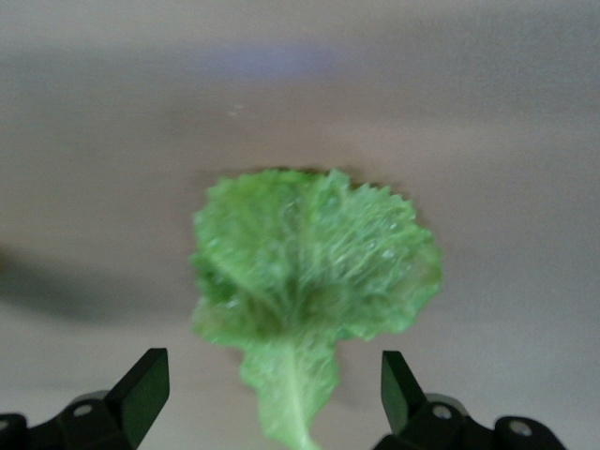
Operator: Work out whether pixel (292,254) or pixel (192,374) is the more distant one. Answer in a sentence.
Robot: When pixel (292,254) and pixel (192,374) are compared by camera distance, the farther is pixel (192,374).
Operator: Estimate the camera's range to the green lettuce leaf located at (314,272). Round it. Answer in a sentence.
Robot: Relative to the camera, the green lettuce leaf located at (314,272) sits at a depth of 16cm.
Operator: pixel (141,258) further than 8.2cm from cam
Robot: Yes.
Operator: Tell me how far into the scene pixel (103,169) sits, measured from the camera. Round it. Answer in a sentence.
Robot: The camera is separated from pixel (103,169) by 16cm.
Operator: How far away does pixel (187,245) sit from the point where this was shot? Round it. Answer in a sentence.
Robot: The z-distance from the camera to pixel (187,245) is 18cm.
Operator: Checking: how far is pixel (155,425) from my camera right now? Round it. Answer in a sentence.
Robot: The range from the camera to pixel (155,425) is 28cm.
